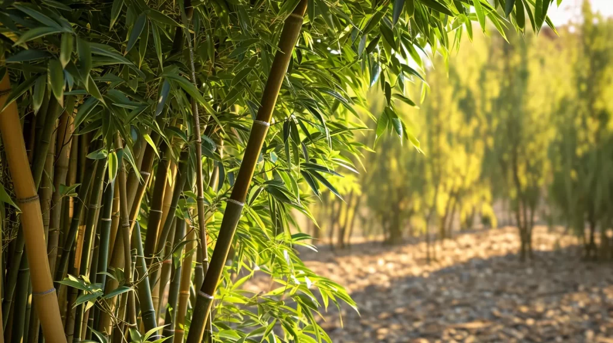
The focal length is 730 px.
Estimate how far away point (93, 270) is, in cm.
215.9
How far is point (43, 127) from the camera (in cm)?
195.3
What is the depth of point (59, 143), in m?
2.106
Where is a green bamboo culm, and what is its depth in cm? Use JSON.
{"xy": [74, 226], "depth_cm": 209.6}
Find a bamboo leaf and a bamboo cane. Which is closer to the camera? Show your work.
Bamboo leaf: at (36, 34), depth: about 154.0 cm
Bamboo cane: at (57, 182), depth: about 209.1 cm
Depths: 154.0 < 209.1
Closer to the camera: bamboo leaf
